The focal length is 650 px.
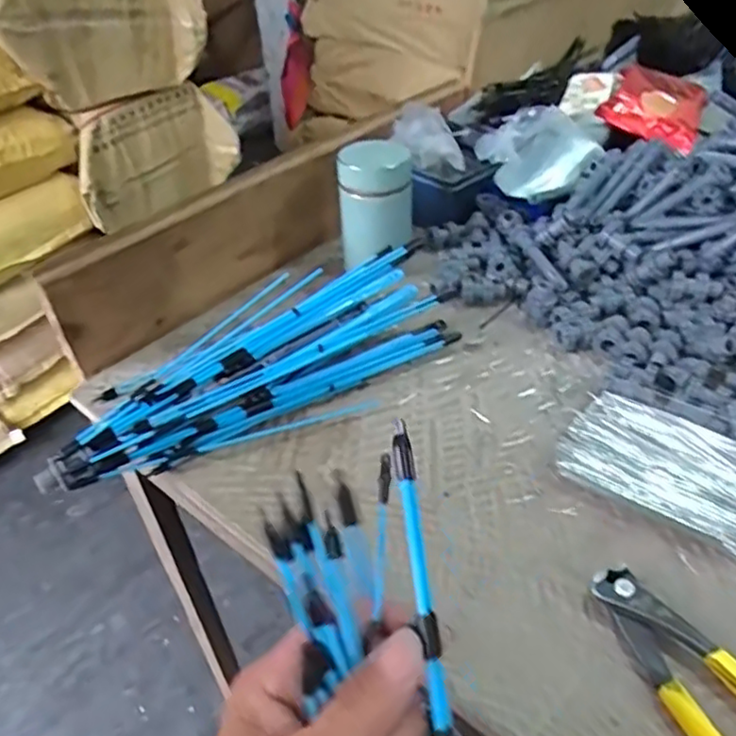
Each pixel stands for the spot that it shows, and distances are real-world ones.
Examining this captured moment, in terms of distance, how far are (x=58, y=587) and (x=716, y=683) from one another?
1.17 meters

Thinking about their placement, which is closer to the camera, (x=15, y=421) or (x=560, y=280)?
(x=560, y=280)

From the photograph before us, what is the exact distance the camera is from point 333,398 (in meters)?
0.49

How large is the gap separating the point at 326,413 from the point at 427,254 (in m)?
0.23

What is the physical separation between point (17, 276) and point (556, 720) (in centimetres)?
131.4

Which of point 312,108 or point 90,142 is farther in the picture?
point 312,108

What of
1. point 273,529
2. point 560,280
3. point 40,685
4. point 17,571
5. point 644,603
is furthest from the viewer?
point 17,571

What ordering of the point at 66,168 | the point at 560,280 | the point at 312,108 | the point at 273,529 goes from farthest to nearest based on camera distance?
the point at 312,108, the point at 66,168, the point at 560,280, the point at 273,529

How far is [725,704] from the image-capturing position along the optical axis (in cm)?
32.0

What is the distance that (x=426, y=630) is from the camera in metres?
0.23

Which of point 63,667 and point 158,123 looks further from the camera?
point 158,123

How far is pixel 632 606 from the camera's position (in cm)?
34.5

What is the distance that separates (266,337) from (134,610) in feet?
3.07

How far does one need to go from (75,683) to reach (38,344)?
693 mm

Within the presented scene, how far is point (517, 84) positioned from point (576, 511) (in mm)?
577

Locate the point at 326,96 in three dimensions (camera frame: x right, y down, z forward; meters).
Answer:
(-0.135, -0.894, 2.144)

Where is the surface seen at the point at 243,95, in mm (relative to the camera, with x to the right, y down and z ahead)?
(-488, -1070, 2555)

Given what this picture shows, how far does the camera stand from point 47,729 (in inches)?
39.62

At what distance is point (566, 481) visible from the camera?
424 mm

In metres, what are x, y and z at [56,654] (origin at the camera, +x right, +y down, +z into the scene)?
(-0.532, 0.488, 1.109)

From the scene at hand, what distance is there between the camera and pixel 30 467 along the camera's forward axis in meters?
1.47

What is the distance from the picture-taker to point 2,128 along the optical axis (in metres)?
1.29

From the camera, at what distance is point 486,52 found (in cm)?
72.2
